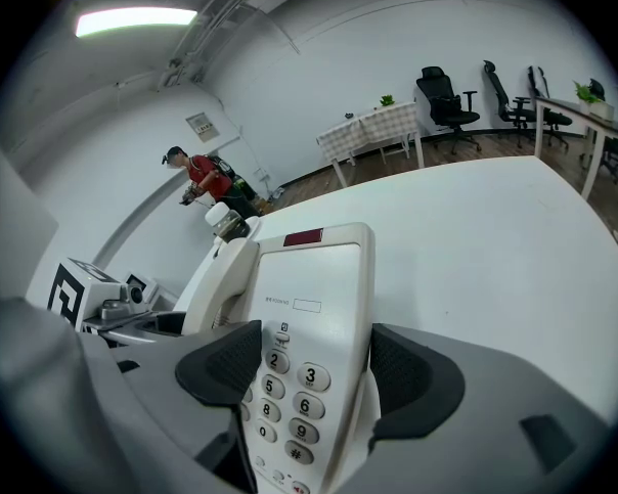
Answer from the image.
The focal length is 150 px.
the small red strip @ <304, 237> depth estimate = 12.3 cm.
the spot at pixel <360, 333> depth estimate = 7.7 cm.
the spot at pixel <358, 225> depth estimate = 10.2 cm.
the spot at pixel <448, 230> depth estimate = 13.1 cm.
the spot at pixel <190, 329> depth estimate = 11.7 cm.
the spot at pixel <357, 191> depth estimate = 26.2 cm.
